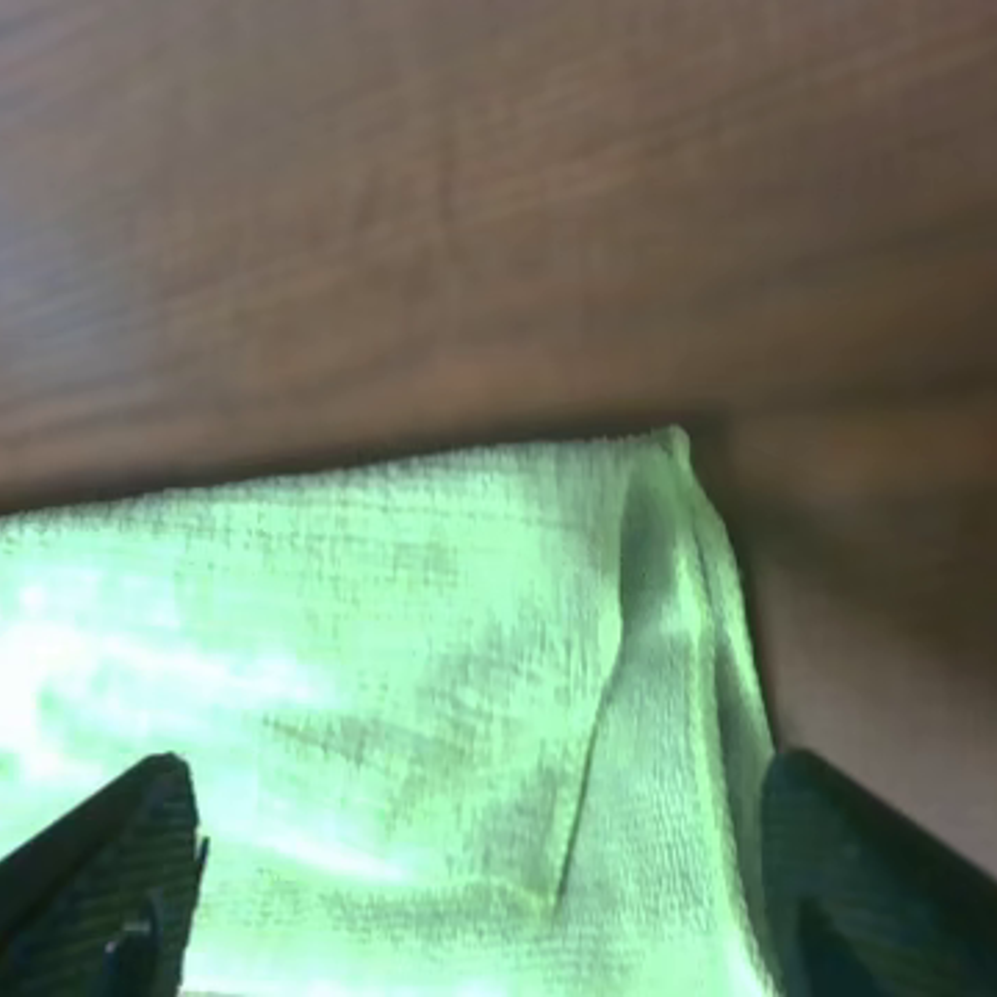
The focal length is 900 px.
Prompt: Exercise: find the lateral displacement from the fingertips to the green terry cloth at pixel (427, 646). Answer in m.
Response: The TCP must translate sideways to align with the green terry cloth at pixel (427, 646), by 0.007 m to the left.

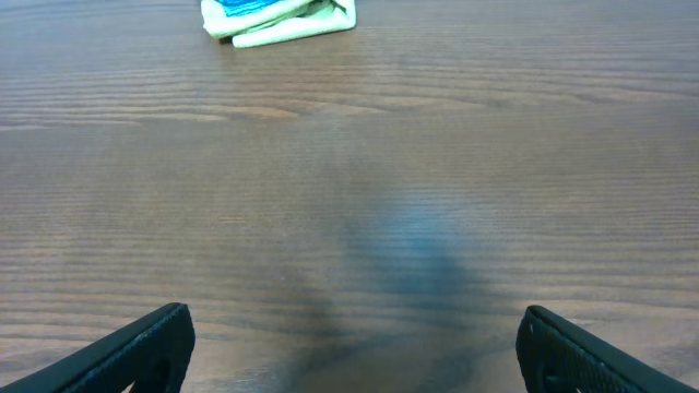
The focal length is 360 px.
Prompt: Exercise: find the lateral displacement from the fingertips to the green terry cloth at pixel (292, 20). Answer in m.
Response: The TCP must translate sideways to align with the green terry cloth at pixel (292, 20), by 0.062 m to the left.

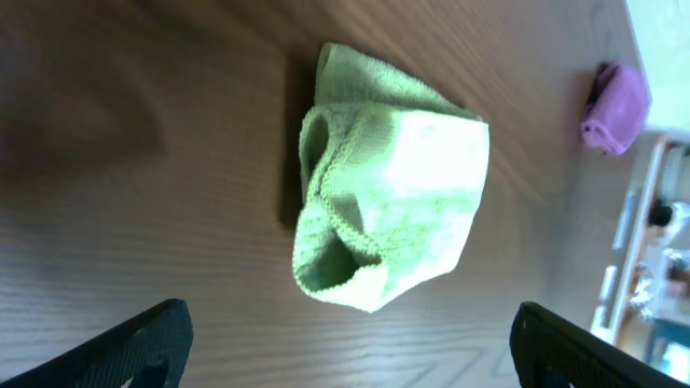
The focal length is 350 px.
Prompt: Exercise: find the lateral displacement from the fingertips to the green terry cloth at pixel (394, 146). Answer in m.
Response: The TCP must translate sideways to align with the green terry cloth at pixel (394, 146), by 0.024 m to the right.

